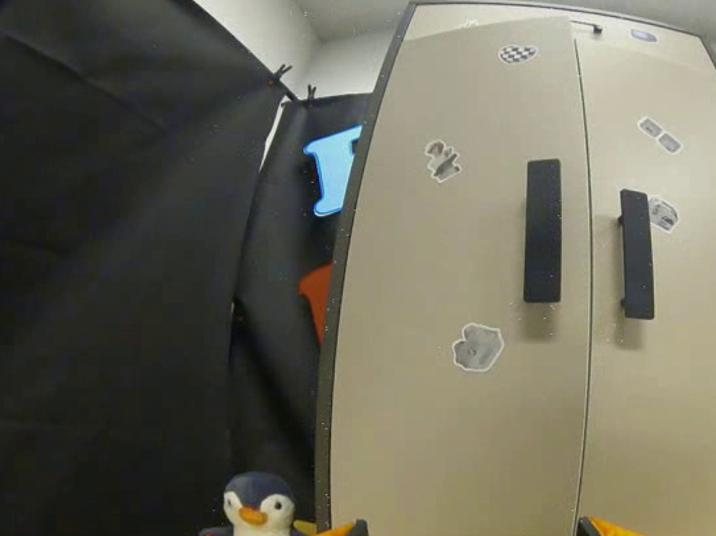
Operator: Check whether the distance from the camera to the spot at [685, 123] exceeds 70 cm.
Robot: No
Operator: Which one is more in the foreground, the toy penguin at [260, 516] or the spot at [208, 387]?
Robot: The toy penguin at [260, 516]
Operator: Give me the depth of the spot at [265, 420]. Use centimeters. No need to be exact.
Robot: About 113 cm
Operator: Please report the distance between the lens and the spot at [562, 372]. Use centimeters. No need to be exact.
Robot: About 32 cm
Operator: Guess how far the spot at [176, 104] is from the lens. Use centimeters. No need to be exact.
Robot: About 88 cm
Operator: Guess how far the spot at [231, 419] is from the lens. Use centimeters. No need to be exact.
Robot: About 113 cm
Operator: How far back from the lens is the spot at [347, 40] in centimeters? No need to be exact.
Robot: About 207 cm
